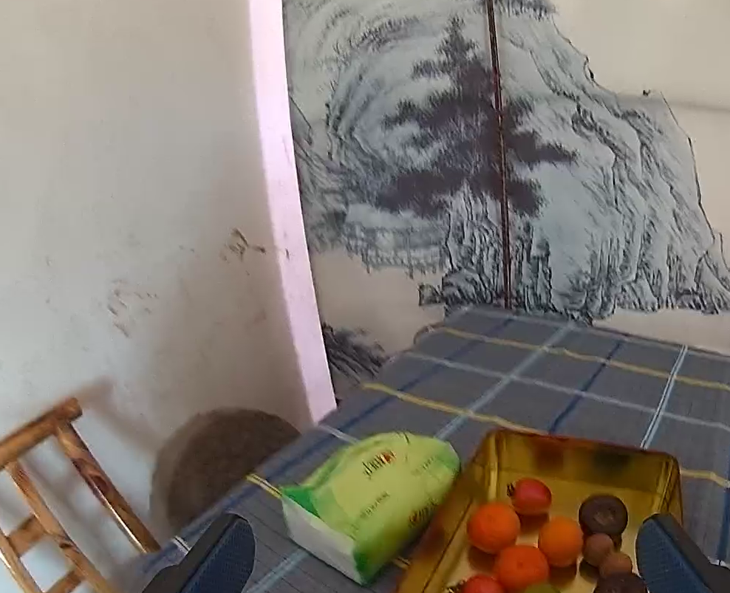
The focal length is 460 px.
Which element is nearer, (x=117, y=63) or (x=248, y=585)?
(x=248, y=585)

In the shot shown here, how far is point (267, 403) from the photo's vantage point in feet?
3.782

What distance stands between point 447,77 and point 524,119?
17.5 cm

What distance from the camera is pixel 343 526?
0.292 m

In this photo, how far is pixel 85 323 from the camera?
2.519 ft

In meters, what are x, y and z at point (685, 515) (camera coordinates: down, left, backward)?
(0.179, -0.272, -0.284)

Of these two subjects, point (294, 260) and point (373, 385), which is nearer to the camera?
point (373, 385)

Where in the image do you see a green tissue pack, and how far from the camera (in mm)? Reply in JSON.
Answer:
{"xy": [373, 504], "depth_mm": 308}

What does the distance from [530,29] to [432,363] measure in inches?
25.33

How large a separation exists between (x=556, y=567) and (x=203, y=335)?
898 millimetres

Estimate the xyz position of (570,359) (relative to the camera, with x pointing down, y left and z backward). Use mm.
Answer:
(85, -296, -608)

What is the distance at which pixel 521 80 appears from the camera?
75.3 cm

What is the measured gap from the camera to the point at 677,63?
0.594 metres

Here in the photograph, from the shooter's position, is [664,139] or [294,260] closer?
[664,139]

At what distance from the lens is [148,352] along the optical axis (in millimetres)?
884

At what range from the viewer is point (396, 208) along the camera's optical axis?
97.2 centimetres

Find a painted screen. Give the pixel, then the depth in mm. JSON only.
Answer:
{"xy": [596, 179], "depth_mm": 739}

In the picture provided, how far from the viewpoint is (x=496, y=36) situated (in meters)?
0.746

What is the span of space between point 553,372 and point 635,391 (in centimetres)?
11.9
